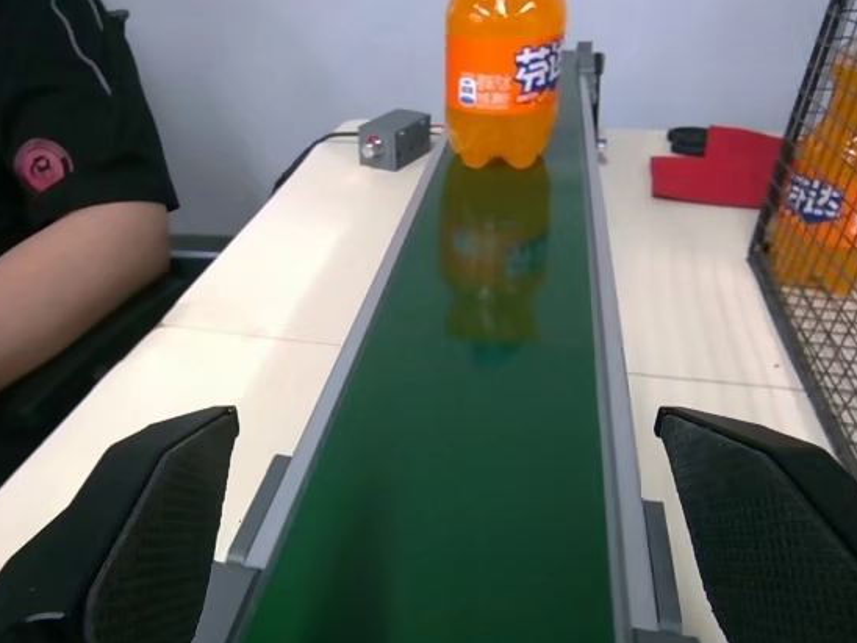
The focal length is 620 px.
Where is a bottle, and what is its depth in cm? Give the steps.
Position in the image: (504, 77)
Endpoints: (446, 83), (557, 83)
Size in pixels = 557 − 446 = 111 px
Actual size ≈ 5.8 cm
Distance = focal length × actual size / size in pixels = 620 × 5.8 / 111 = 32.4 cm
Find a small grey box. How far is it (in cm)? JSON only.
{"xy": [394, 138], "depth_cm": 52.6}
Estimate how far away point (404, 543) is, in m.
0.15
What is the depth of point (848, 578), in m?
0.06
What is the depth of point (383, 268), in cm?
26.2
